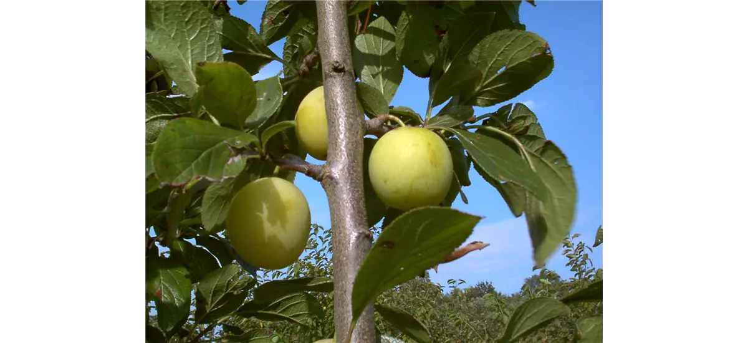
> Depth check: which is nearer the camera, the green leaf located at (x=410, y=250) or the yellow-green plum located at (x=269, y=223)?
The green leaf is closest.
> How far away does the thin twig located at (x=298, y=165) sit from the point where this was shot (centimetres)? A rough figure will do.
38 centimetres or so.
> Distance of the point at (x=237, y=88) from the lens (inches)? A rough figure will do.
I'd say 14 inches.
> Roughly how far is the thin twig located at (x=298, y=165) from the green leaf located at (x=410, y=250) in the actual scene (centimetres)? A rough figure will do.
My estimate is 9 centimetres.
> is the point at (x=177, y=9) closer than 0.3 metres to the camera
nope
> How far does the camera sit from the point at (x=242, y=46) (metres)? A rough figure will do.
Estimated at 0.48 metres.
